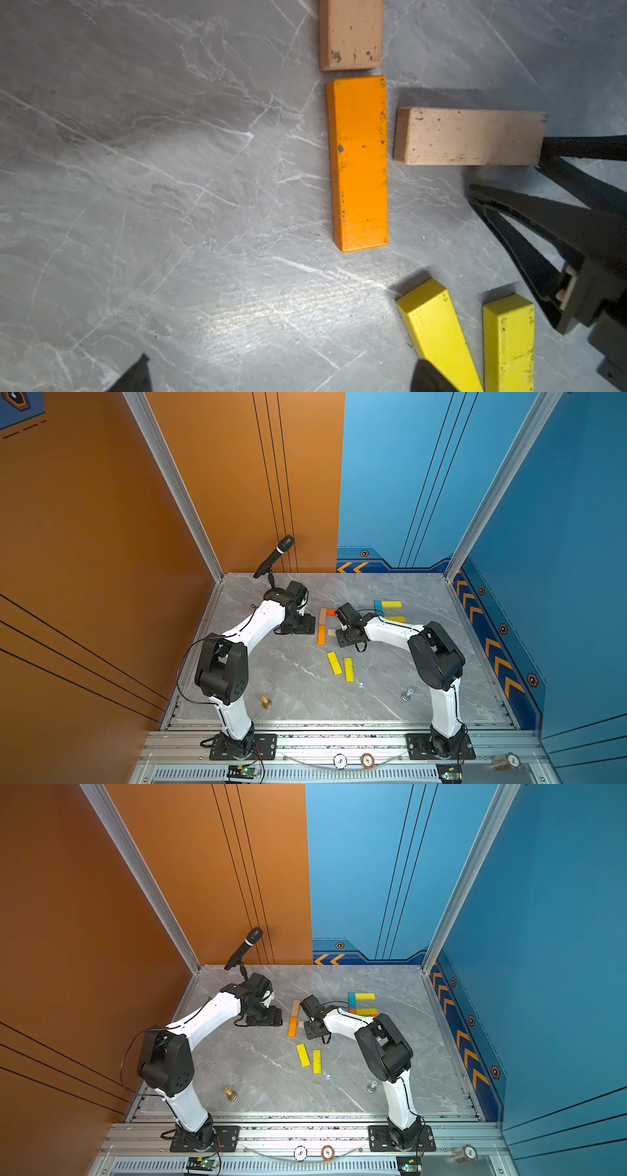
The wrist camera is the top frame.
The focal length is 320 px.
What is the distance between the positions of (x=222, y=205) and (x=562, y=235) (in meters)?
0.158

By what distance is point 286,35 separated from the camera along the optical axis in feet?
0.540

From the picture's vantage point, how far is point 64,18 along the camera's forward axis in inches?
5.32

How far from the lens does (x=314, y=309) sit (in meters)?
0.199

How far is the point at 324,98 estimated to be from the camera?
176 mm

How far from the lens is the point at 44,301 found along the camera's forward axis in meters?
0.153

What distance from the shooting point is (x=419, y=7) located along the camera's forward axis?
182mm

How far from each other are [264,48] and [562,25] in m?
0.184

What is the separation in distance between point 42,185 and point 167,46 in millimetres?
87

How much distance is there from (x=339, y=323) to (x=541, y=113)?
16.7 cm

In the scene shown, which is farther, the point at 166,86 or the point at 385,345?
the point at 385,345

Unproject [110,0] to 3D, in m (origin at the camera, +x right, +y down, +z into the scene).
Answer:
(-0.093, -0.084, 0.139)

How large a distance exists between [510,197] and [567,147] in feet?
0.169

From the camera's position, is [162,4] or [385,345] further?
[385,345]

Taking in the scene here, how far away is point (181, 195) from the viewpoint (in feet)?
0.537

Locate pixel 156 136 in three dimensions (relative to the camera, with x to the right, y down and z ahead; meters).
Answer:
(-0.079, -0.028, 0.155)

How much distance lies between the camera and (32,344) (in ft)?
0.509

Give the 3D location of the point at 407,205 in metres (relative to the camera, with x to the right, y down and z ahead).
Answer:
(0.056, 0.006, 0.204)

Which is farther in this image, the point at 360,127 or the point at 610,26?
the point at 610,26

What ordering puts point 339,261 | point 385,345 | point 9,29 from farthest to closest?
point 385,345, point 339,261, point 9,29

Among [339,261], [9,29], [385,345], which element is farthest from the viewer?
[385,345]

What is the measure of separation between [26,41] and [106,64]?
33 mm

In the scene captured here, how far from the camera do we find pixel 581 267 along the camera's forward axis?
5.70 inches
